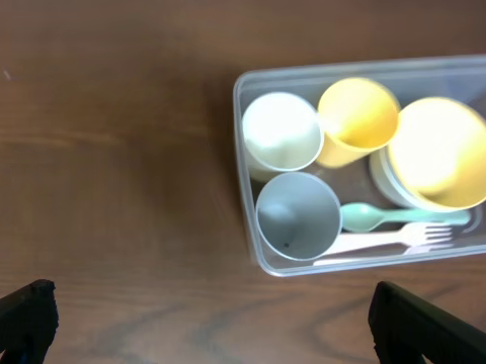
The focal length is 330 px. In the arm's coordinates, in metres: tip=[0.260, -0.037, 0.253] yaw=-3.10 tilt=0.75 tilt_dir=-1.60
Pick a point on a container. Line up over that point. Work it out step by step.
Container: at (484, 81)
Where the gripper would land: (190, 285)
Gap right in the picture ≈ 0.306 m
Gap up in the picture ≈ 0.211 m
Picture right, in the arm's axes = (cos(yaw), sin(yaw)) = (cos(-3.10), sin(-3.10)) = (-0.999, -0.042)
Picture up, in the arm's axes = (-sin(yaw), cos(yaw)) = (0.042, -0.999)
Move = gap right × picture right + gap up × picture up = 0.306 × (-0.999, -0.042) + 0.211 × (0.042, -0.999) = (-0.297, -0.224) m
Goal = tip + move = (0.260, -0.037) + (-0.297, -0.224) = (-0.037, -0.261) m
Length of the move = √((-0.297)² + (-0.224)²) = 0.372 m
Lined up before moving (within 0.02 m)? 0.372 ≥ 0.02, so no
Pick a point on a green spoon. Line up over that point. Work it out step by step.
Green spoon: at (362, 216)
Where the gripper would land: (190, 285)
Gap right in the picture ≈ 0.191 m
Gap up in the picture ≈ 0.076 m
Picture right, in the arm's axes = (cos(yaw), sin(yaw)) = (cos(-3.10), sin(-3.10)) = (-0.999, -0.042)
Picture up, in the arm's axes = (-sin(yaw), cos(yaw)) = (0.042, -0.999)
Move = gap right × picture right + gap up × picture up = 0.191 × (-0.999, -0.042) + 0.076 × (0.042, -0.999) = (-0.188, -0.084) m
Goal = tip + move = (0.260, -0.037) + (-0.188, -0.084) = (0.072, -0.121) m
Length of the move = √((-0.188)² + (-0.084)²) = 0.206 m
Lined up before moving (within 0.02 m)? 0.206 ≥ 0.02, so no
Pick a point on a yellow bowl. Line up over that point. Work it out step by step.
Yellow bowl: at (443, 150)
Where the gripper would land: (190, 285)
Gap right in the picture ≈ 0.277 m
Gap up in the picture ≈ 0.147 m
Picture right, in the arm's axes = (cos(yaw), sin(yaw)) = (cos(-3.10), sin(-3.10)) = (-0.999, -0.042)
Picture up, in the arm's axes = (-sin(yaw), cos(yaw)) = (0.042, -0.999)
Move = gap right × picture right + gap up × picture up = 0.277 × (-0.999, -0.042) + 0.147 × (0.042, -0.999) = (-0.271, -0.158) m
Goal = tip + move = (0.260, -0.037) + (-0.271, -0.158) = (-0.011, -0.195) m
Length of the move = √((-0.271)² + (-0.158)²) = 0.314 m
Lined up before moving (within 0.02 m)? 0.314 ≥ 0.02, so no
